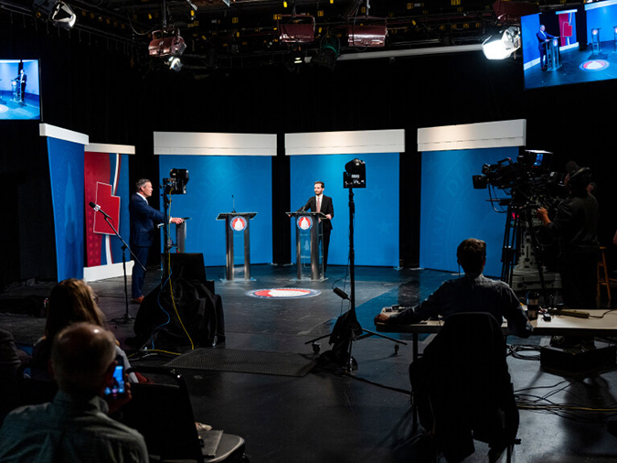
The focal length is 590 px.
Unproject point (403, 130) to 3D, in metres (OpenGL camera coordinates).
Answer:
(1.74, 1.85, -10.72)

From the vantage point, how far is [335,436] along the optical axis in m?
3.38

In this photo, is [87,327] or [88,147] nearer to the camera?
[87,327]

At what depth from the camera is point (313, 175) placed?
11454mm

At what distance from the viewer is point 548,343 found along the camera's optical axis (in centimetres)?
525

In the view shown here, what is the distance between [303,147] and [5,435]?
10285mm

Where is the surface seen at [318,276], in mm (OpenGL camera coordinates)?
(164, -730, -9475)

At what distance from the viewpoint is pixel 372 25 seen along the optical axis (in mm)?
8138

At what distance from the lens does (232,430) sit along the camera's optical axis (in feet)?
11.5

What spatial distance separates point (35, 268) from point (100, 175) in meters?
1.95

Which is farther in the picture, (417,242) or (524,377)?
(417,242)

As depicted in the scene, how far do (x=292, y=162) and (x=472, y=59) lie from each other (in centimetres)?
388

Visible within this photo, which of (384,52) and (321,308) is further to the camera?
(384,52)

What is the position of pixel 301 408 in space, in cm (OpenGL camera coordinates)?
(-5, -116, -387)

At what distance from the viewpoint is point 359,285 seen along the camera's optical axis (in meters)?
9.02

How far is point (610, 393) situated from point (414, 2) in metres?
6.12

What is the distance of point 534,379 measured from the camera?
438 centimetres

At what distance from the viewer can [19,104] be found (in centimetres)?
666

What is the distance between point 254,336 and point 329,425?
241 cm

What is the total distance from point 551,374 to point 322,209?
5876 mm

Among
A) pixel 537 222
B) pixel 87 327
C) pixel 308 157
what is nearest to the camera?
pixel 87 327

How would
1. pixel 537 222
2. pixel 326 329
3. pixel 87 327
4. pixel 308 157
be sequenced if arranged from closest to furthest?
1. pixel 87 327
2. pixel 326 329
3. pixel 537 222
4. pixel 308 157

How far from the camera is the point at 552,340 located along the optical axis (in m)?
4.85
